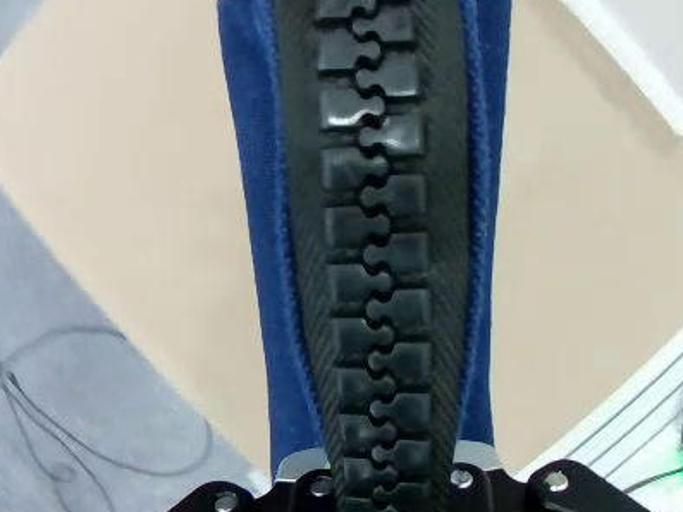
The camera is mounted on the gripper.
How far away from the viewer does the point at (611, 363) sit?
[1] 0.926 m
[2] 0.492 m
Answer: 2
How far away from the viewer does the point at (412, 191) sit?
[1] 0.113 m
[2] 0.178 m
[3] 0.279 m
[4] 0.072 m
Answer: 4
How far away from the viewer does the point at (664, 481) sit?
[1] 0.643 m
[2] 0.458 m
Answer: 1
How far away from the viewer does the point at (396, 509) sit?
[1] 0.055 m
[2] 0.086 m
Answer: 2
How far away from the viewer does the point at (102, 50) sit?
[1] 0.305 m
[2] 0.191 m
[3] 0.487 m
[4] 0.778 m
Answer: 3
